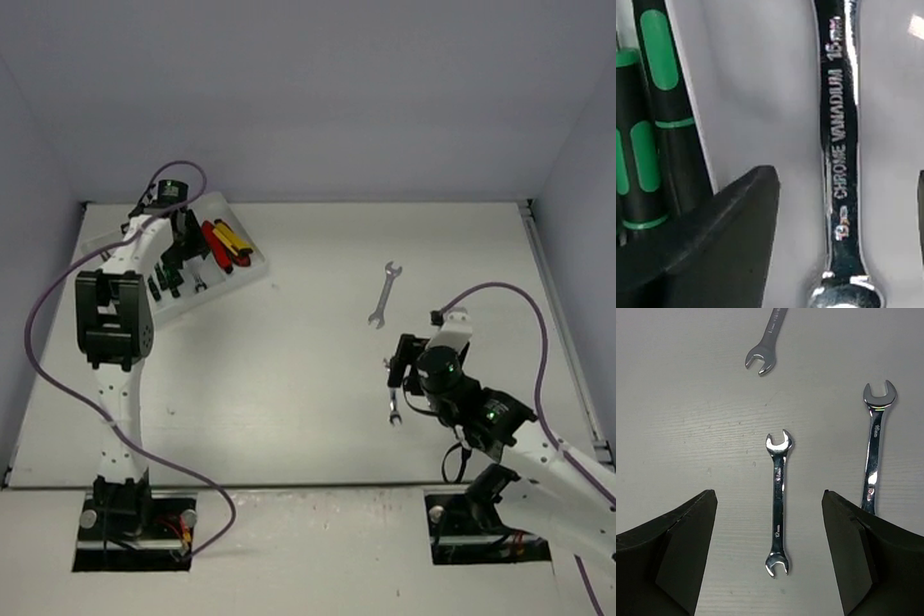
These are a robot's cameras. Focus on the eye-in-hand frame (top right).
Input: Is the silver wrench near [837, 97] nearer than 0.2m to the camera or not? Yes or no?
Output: Yes.
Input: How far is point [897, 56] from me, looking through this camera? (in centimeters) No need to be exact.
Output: 15cm or so.
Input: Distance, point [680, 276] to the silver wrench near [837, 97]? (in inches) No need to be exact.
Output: 3in or so.
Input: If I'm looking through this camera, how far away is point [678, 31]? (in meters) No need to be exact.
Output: Close to 0.14m.
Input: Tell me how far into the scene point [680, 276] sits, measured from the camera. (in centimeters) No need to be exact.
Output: Looks like 8cm.
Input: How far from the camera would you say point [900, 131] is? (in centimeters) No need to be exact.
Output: Roughly 16cm from the viewpoint.
